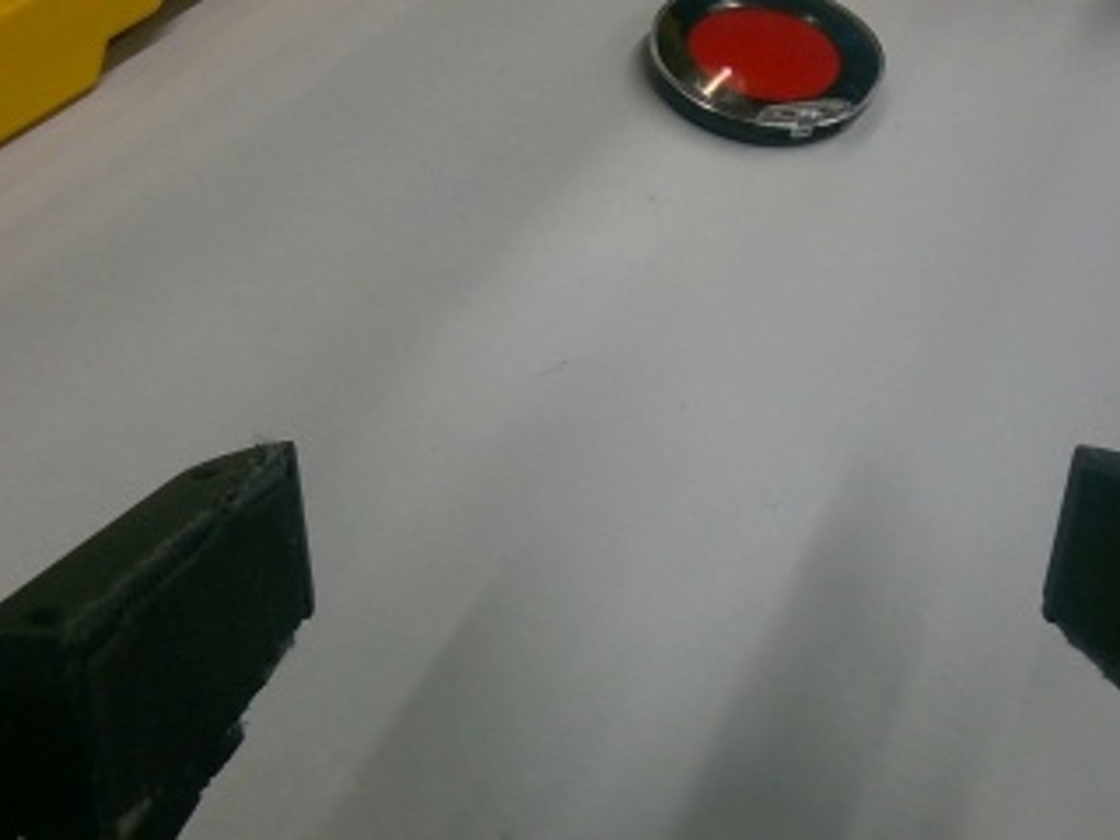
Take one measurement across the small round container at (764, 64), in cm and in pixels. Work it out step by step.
Real size ≈ 6.1 cm
Edge pixels: (652, 73), (880, 73)
Apparent size = 880 − 652 = 228 px
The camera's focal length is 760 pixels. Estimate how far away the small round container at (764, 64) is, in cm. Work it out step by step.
Depth = focal length × real size ÷ apparent size = 760 × 6.1 ÷ 228 = 20.3 cm
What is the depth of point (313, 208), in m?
0.175
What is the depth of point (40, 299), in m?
0.157
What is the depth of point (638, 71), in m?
0.207
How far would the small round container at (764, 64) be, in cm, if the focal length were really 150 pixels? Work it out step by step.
Depth = focal length × real size ÷ apparent size = 150 × 6.1 ÷ 228 = 4.0 cm
